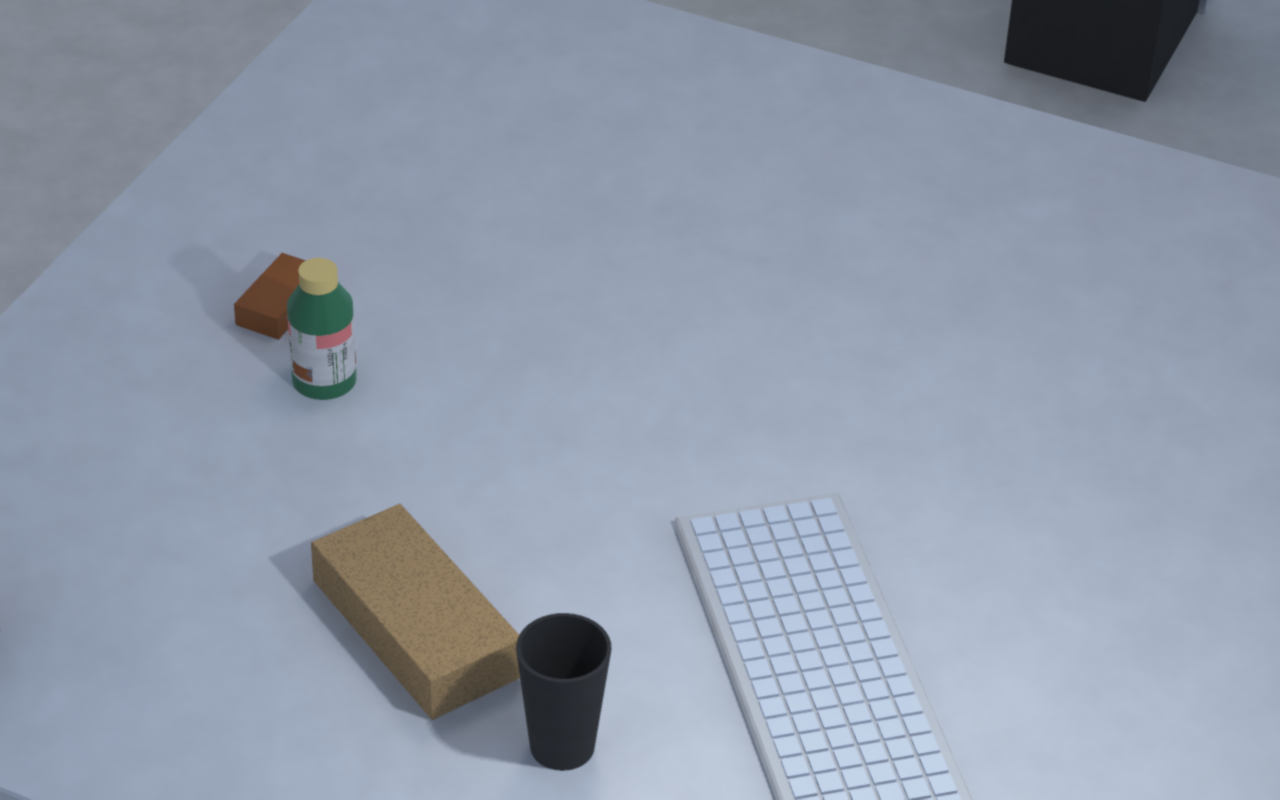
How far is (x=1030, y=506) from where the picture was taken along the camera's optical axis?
225.6 cm

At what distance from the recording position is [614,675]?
2110 mm

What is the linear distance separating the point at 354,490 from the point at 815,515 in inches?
13.97

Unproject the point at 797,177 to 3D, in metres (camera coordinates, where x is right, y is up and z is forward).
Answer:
(0.138, 0.195, 2.564)

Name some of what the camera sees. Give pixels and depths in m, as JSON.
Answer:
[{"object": "bottle", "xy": [321, 333], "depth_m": 2.281}, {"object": "cup", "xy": [563, 687], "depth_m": 1.971}]

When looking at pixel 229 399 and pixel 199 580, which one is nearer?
pixel 199 580

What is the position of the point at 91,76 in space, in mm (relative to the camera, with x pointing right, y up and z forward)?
(-706, 416, 3758)

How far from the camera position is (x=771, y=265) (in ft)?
8.105

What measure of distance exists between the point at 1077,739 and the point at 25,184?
1.914 meters

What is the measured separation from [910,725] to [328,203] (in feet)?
2.501

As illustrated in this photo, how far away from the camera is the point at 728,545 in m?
2.190

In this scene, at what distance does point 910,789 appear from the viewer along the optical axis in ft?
6.607

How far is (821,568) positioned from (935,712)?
150 millimetres

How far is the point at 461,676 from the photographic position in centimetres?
206.2

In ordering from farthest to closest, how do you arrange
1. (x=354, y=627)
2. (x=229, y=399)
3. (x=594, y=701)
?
(x=229, y=399)
(x=354, y=627)
(x=594, y=701)

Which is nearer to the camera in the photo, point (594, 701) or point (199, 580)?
point (594, 701)

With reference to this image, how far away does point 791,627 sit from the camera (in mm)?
2127

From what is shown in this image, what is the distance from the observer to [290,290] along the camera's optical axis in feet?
7.850
